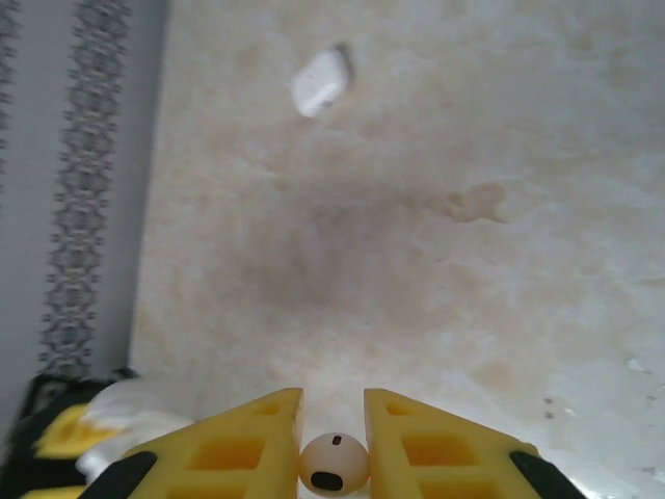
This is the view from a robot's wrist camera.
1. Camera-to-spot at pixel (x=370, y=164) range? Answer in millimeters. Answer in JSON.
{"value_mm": 340}
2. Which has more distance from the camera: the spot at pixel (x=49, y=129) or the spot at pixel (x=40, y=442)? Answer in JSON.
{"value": "spot at pixel (x=49, y=129)"}
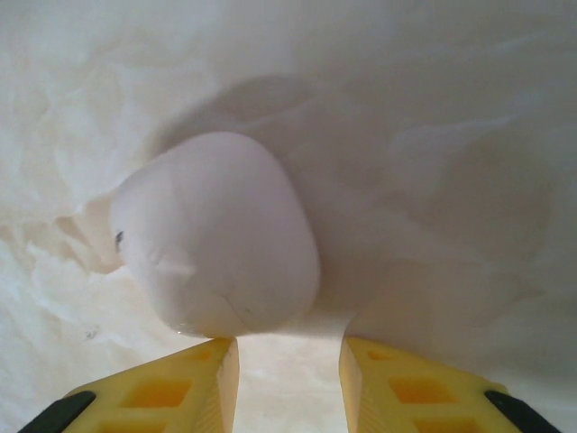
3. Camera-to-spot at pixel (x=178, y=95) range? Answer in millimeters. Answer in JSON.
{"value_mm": 85}
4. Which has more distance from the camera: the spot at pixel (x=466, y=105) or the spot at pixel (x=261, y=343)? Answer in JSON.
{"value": "spot at pixel (x=261, y=343)"}
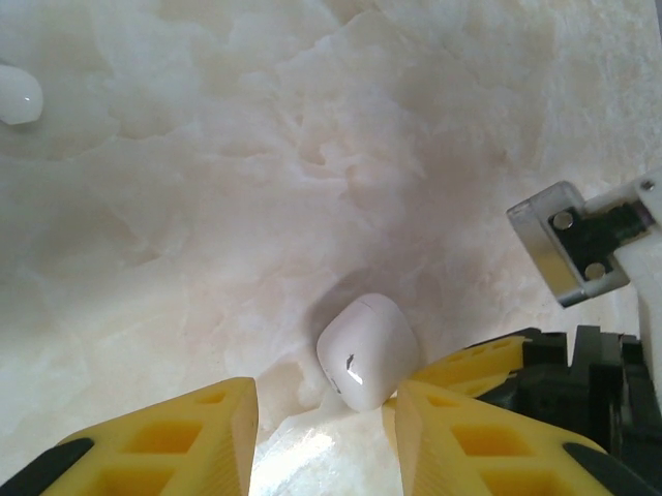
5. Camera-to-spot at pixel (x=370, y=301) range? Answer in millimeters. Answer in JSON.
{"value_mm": 191}
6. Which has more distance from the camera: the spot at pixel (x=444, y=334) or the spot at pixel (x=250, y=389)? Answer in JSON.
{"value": "spot at pixel (x=444, y=334)"}
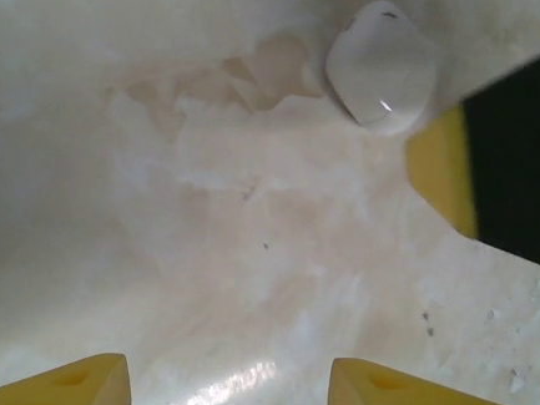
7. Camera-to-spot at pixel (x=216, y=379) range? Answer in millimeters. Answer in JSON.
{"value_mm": 163}
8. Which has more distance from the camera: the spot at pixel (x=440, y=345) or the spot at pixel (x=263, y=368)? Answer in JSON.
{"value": "spot at pixel (x=440, y=345)"}
